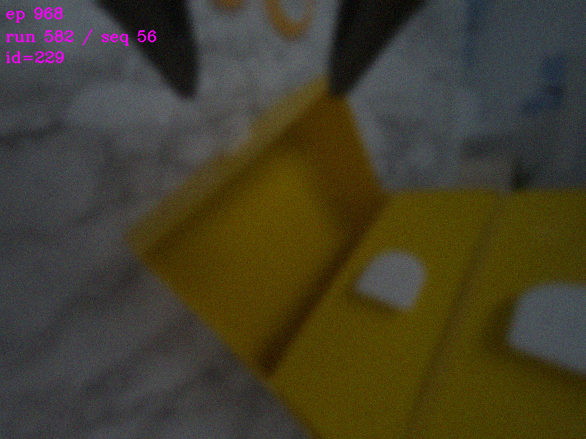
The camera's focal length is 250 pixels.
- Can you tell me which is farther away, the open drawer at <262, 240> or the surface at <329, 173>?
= surface at <329, 173>
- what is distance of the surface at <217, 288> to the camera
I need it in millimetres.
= 197
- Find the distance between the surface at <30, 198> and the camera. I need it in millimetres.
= 122
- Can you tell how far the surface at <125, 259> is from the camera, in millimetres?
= 156
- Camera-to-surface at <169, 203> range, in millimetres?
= 147
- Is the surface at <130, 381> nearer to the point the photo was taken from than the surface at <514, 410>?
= no
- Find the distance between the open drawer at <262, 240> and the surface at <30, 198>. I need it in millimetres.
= 157
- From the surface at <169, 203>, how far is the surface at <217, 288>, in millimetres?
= 82
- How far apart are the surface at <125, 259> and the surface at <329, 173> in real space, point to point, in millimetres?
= 199
